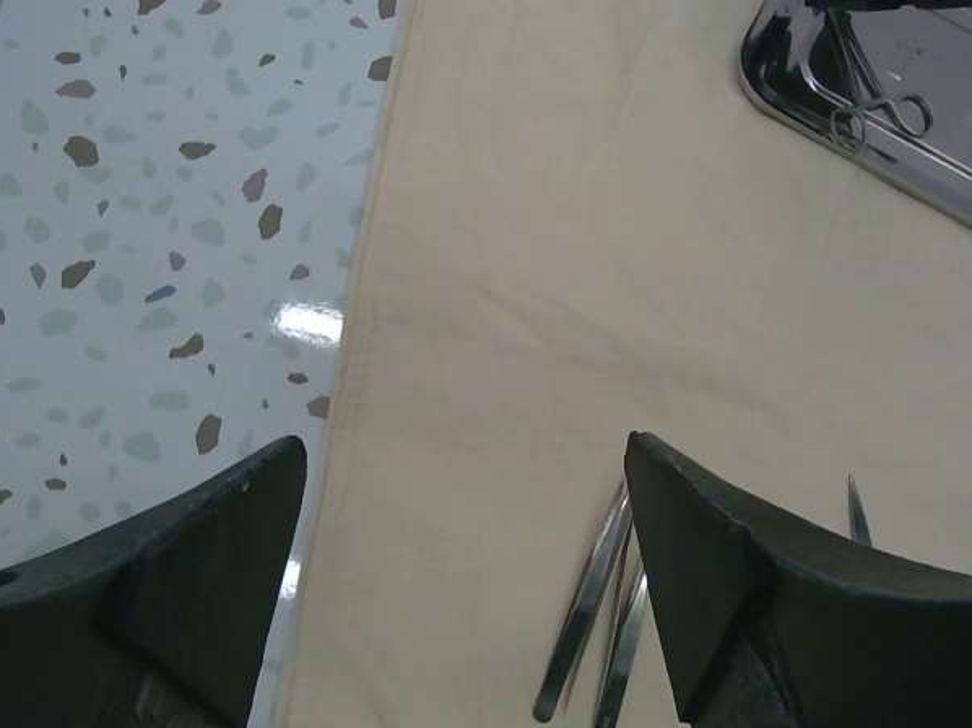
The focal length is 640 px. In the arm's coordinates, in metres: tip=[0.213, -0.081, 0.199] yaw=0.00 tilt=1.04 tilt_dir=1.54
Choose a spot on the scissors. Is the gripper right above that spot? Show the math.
Scissors: pixel (868, 98)
Going straight down, the gripper lands at: (461, 458)
Error right in the picture ≈ 0.247 m
Error up in the picture ≈ 0.216 m
Picture right, in the arm's axes = (cos(yaw), sin(yaw)) = (cos(0.00), sin(0.00)) = (1.000, 0.000)
Picture up, in the arm's axes = (-sin(yaw), cos(yaw)) = (0.000, 1.000)
Move = error right × picture right + error up × picture up = 0.247 × (1.000, 0.000) + 0.216 × (0.000, 1.000) = (0.247, 0.216) m
Target = tip + move = (0.213, -0.081) + (0.247, 0.216) = (0.460, 0.135) m
Length of the move = √(0.247² + 0.216²) = 0.328 m
Lined up (within 0.02 m)? 0.328 ≥ 0.02, so no
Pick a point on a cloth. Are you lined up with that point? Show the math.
Cloth: pixel (605, 252)
Going straight down, the gripper lands at: (461, 458)
Error right in the picture ≈ 0.080 m
Error up in the picture ≈ 0.114 m
Picture right, in the arm's axes = (cos(yaw), sin(yaw)) = (cos(0.00), sin(0.00)) = (1.000, 0.000)
Picture up, in the arm's axes = (-sin(yaw), cos(yaw)) = (0.000, 1.000)
Move = error right × picture right + error up × picture up = 0.080 × (1.000, 0.000) + 0.114 × (0.000, 1.000) = (0.080, 0.114) m
Target = tip + move = (0.213, -0.081) + (0.080, 0.114) = (0.293, 0.033) m
Length of the move = √(0.080² + 0.114²) = 0.139 m
Lined up (within 0.02 m)? 0.139 ≥ 0.02, so no
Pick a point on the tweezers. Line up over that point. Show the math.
Tweezers: pixel (611, 545)
Going straight down, the gripper lands at: (461, 458)
Error right in the picture ≈ 0.078 m
Error up in the picture ≈ -0.044 m
Picture right, in the arm's axes = (cos(yaw), sin(yaw)) = (cos(0.00), sin(0.00)) = (1.000, 0.000)
Picture up, in the arm's axes = (-sin(yaw), cos(yaw)) = (0.000, 1.000)
Move = error right × picture right + error up × picture up = 0.078 × (1.000, 0.000) + (-0.044) × (0.000, 1.000) = (0.078, -0.044) m
Target = tip + move = (0.213, -0.081) + (0.078, -0.044) = (0.291, -0.125) m
Length of the move = √(0.078² + (-0.044)²) = 0.090 m
Lined up before moving (within 0.02 m)? 0.090 ≥ 0.02, so no
